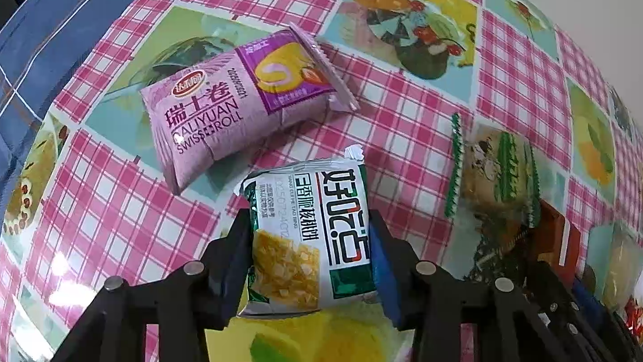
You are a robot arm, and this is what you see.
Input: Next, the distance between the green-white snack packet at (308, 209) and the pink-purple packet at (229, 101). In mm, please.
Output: 58 millimetres.
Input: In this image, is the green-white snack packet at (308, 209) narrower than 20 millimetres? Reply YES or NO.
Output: NO.
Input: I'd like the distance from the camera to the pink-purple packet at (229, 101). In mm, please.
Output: 120 millimetres.
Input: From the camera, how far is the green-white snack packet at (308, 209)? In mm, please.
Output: 107 millimetres.
